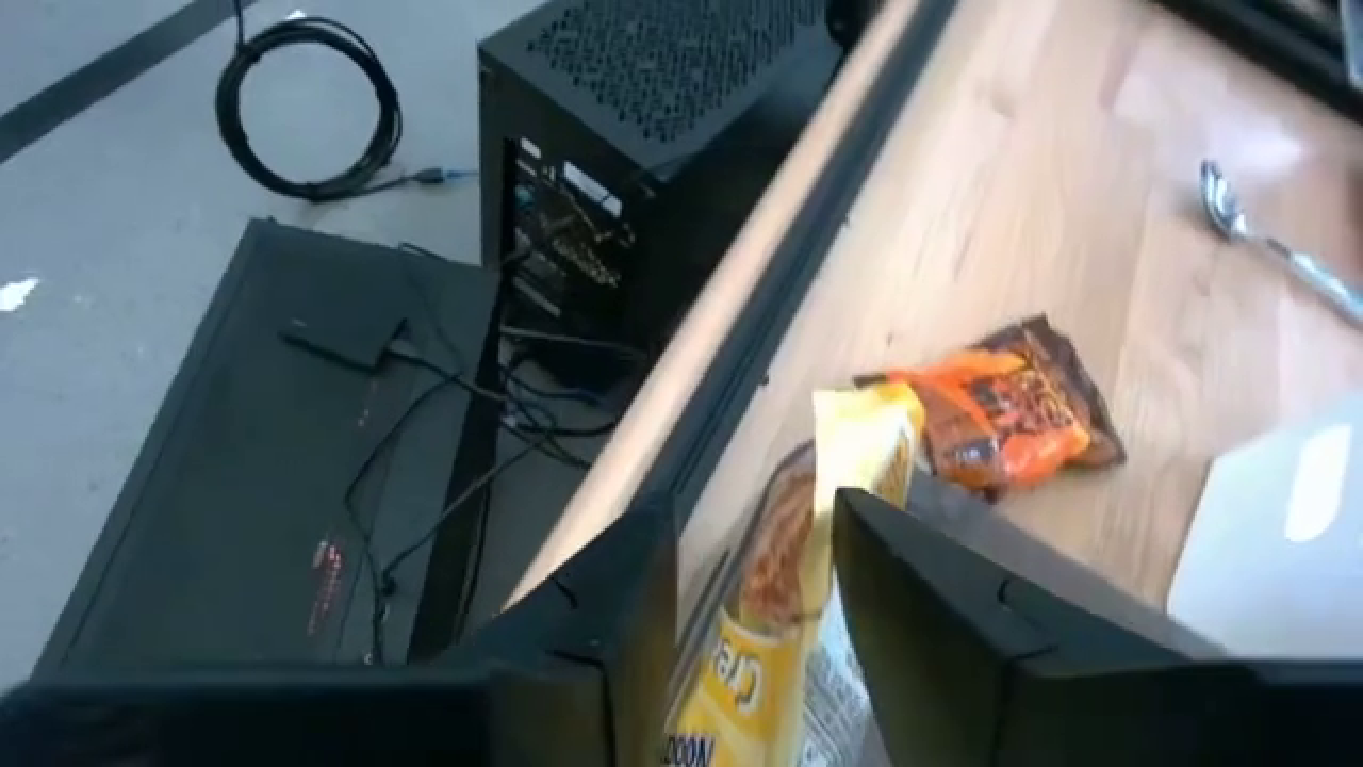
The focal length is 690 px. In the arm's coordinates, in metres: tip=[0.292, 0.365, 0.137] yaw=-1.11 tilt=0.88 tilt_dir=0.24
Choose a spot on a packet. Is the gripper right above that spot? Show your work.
Packet: at (1019, 422)
Going straight down, the gripper lands at: (613, 645)
Gap right in the image ≈ 0.158 m
Gap up in the image ≈ 0.087 m
Image right, in the arm's axes = (cos(yaw), sin(yaw)) = (cos(-1.11), sin(-1.11)) = (0.445, -0.896)
Image up, in the arm's axes = (-sin(yaw), cos(yaw)) = (0.896, 0.445)
Move = gap right × image right + gap up × image up = 0.158 × (0.445, -0.896) + 0.087 × (0.896, 0.445) = (0.148, -0.103) m
New position = tip + move = (0.292, 0.365) + (0.148, -0.103) = (0.440, 0.262) m
Distance to move = √(0.148² + (-0.103)²) = 0.180 m
Lined up (within 0.02 m)? 0.180 ≥ 0.02, so no
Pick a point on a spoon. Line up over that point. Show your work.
Spoon: at (1219, 194)
Going straight down, the gripper lands at: (613, 645)
Gap right in the image ≈ 0.348 m
Gap up in the image ≈ 0.262 m
Image right, in the arm's axes = (cos(yaw), sin(yaw)) = (cos(-1.11), sin(-1.11)) = (0.445, -0.896)
Image up, in the arm's axes = (-sin(yaw), cos(yaw)) = (0.896, 0.445)
Move = gap right × image right + gap up × image up = 0.348 × (0.445, -0.896) + 0.262 × (0.896, 0.445) = (0.390, -0.195) m
New position = tip + move = (0.292, 0.365) + (0.390, -0.195) = (0.682, 0.170) m
Distance to move = √(0.390² + (-0.195)²) = 0.436 m
Lined up before moving (within 0.02 m)? 0.436 ≥ 0.02, so no
